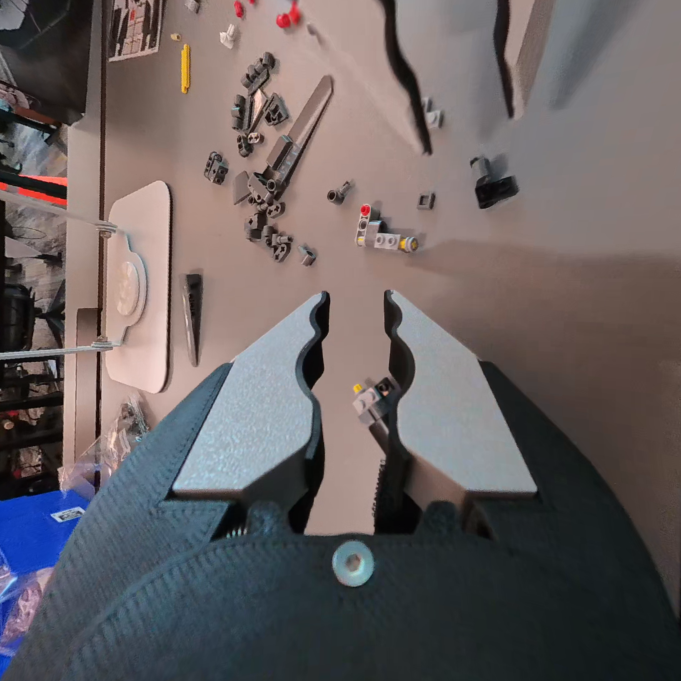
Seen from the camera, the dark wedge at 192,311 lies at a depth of 313 mm.
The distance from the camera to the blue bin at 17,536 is 404 mm.
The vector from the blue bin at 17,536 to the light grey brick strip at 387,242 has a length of 524 mm.
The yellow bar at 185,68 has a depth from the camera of 318 mm.
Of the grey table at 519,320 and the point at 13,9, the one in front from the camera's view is the grey table at 519,320.
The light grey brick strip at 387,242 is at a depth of 177 mm.
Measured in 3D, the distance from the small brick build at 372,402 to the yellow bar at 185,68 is 362 mm.
